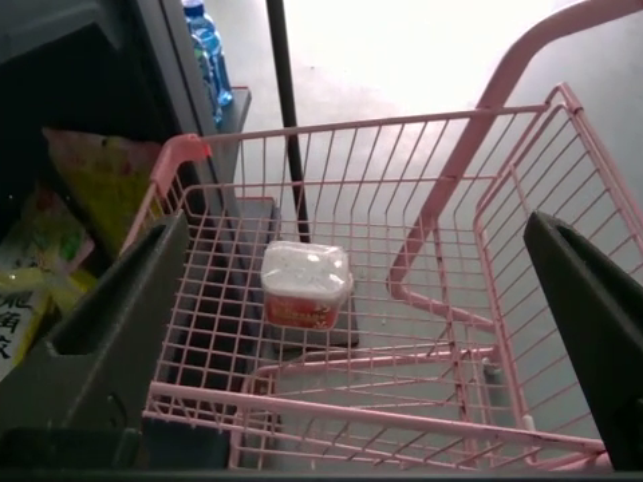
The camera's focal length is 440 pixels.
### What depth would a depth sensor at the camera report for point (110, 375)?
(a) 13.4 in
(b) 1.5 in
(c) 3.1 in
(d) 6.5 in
(c) 3.1 in

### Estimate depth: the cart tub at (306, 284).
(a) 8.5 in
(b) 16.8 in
(b) 16.8 in

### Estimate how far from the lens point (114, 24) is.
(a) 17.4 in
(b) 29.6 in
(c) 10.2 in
(a) 17.4 in

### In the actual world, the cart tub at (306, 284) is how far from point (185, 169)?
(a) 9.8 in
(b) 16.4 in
(a) 9.8 in

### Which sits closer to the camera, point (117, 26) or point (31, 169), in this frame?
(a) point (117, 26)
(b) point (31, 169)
(a) point (117, 26)

